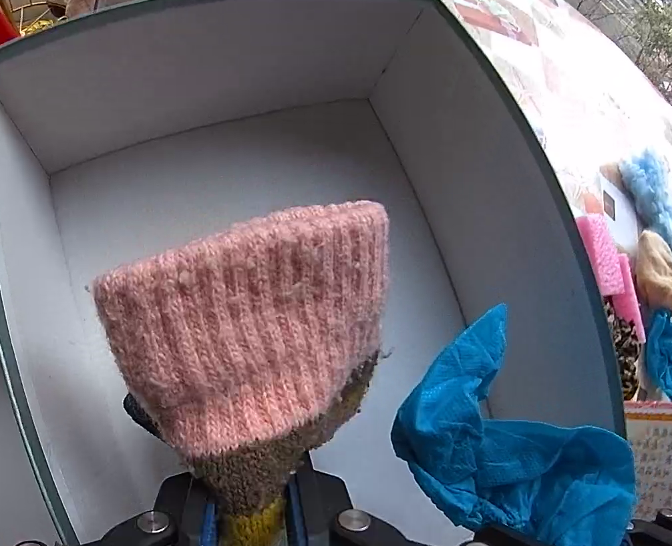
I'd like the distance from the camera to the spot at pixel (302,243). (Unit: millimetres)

90 mm

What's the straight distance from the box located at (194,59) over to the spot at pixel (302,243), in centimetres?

12.5 cm

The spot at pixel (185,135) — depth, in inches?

8.3 in

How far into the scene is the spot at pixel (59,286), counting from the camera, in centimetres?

15.0 cm

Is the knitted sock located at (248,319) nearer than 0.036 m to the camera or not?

no

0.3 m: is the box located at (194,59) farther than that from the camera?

no

